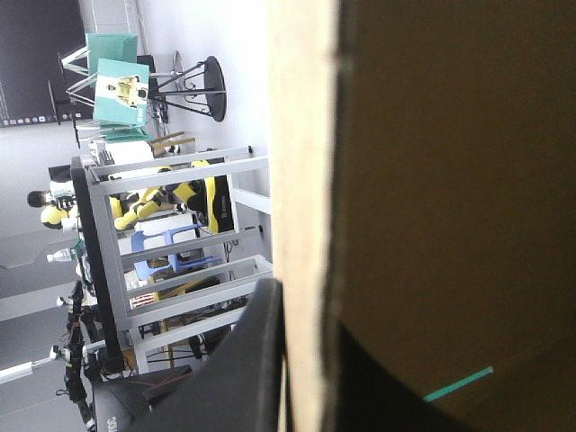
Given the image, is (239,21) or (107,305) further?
(239,21)

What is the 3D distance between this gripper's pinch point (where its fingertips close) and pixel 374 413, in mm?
60

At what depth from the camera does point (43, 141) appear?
4.32m

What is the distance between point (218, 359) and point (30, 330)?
4802 millimetres

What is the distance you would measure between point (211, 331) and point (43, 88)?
319.9cm

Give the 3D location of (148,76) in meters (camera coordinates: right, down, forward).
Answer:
(-0.870, -0.753, 2.856)

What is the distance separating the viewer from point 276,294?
10.4cm

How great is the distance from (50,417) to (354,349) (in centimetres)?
391.3

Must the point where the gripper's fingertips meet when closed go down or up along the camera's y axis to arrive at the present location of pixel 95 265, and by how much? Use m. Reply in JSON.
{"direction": "down", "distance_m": 0.236}

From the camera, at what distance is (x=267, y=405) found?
0.210ft

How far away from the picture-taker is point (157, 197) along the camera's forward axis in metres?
3.22

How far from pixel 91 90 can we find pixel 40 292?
8.282ft

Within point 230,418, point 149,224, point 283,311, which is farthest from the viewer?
point 149,224

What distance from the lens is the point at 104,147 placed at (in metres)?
3.08

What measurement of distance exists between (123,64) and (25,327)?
2822 millimetres

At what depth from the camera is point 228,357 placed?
0.260 ft

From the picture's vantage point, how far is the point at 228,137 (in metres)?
3.08

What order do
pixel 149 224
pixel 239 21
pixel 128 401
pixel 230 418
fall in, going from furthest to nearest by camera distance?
pixel 149 224, pixel 239 21, pixel 128 401, pixel 230 418

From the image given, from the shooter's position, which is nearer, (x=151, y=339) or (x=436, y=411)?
(x=436, y=411)

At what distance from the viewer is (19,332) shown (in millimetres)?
4098

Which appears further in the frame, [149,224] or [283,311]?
[149,224]

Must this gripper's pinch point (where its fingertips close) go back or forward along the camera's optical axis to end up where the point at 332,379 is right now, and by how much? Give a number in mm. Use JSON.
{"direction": "back", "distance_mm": 48}

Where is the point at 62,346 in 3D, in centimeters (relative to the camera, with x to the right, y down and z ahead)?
(-92.5, 63.6, 187.6)

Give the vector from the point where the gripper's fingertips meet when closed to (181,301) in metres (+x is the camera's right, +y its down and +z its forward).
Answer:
(-0.445, 0.435, 1.803)

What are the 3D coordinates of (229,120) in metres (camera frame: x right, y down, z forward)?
(-0.366, -0.496, 2.991)

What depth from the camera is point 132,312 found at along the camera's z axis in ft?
6.05

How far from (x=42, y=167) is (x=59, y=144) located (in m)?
0.28
